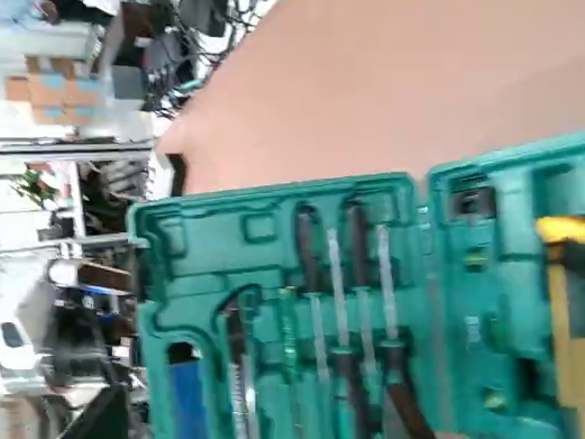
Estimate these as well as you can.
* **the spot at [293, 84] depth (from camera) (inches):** 24.1
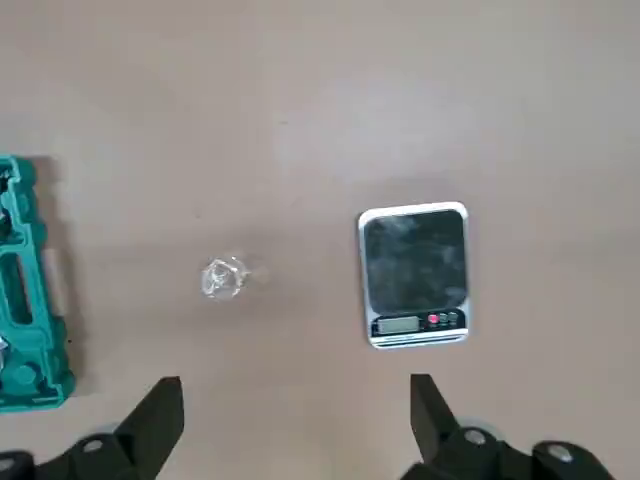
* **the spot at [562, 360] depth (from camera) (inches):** 23.0
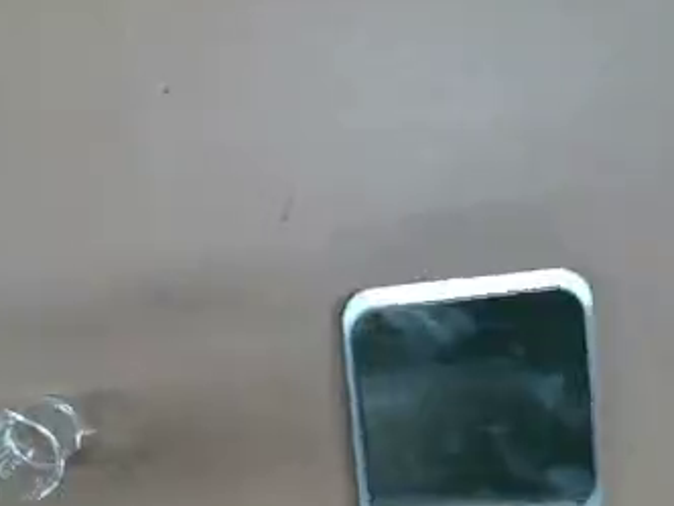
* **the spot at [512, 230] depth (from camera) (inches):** 18.8
